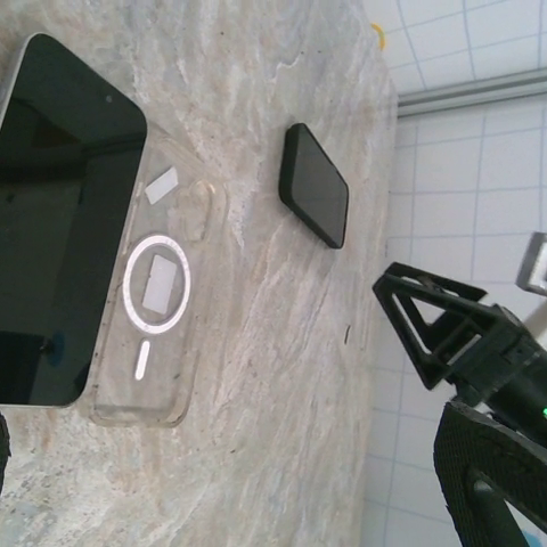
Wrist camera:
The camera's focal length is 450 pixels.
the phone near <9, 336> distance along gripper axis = 71 millimeters.
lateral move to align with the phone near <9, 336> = Left: 81 millimeters.
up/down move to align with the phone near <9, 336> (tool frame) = Down: 26 millimeters.
